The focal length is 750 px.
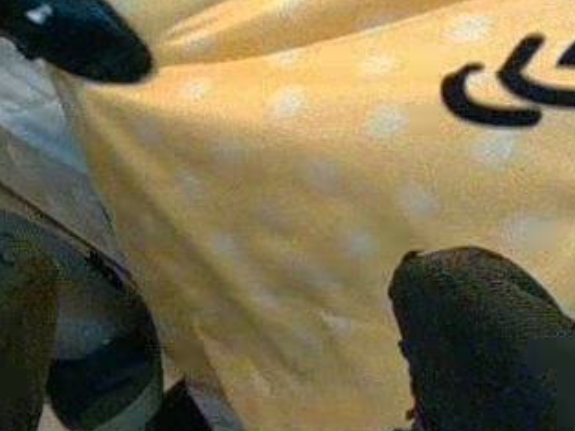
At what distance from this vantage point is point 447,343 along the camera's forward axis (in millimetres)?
91

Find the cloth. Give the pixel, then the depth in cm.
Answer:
(357, 112), 24.9 cm

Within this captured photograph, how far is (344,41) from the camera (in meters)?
0.263

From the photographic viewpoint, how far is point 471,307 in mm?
87

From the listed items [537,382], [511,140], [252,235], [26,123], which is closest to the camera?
[537,382]

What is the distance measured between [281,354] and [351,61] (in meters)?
0.127

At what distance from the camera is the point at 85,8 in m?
0.239

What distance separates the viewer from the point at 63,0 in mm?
237

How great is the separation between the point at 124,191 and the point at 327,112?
3.68 inches

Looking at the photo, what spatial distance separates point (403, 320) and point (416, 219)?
0.148 metres

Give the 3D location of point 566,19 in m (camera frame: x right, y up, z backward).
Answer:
(0.081, 0.058, -0.232)

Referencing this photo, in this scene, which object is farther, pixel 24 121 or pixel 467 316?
pixel 24 121

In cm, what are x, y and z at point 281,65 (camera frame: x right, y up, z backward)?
(-0.3, 5.2, -26.1)

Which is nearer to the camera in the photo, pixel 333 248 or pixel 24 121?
pixel 333 248

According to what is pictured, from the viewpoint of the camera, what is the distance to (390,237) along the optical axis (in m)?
0.258

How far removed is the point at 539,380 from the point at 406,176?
0.587 feet

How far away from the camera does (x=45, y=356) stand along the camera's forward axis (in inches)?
3.66

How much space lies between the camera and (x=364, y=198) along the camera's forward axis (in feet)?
0.848
